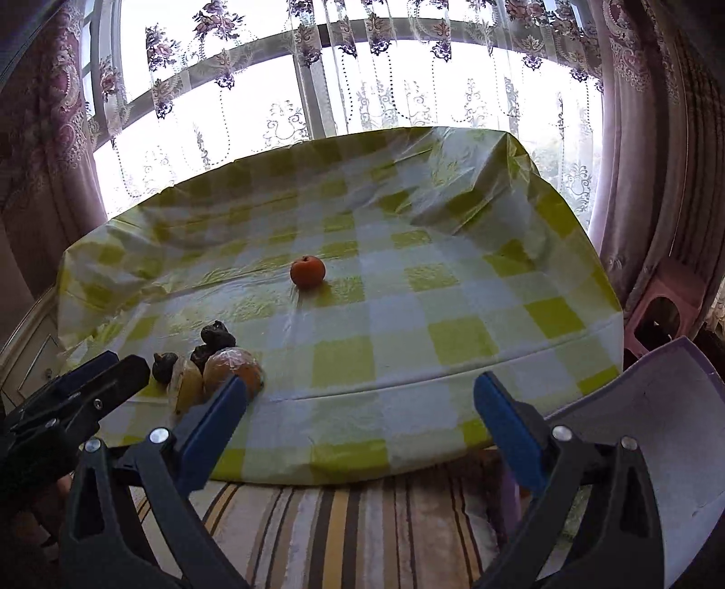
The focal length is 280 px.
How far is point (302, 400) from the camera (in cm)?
22.5
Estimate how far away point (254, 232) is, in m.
0.560
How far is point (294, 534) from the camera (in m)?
0.131
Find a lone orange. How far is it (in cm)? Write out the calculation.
Location: (308, 271)
Edges: (292, 282), (323, 263)
Size in the image = √((323 - 292)² + (282 - 263)²) = 36 px
True size ≈ 4.7 cm
Distance = focal length × true size / size in the image = 280 × 4.7 / 36 = 36.6 cm
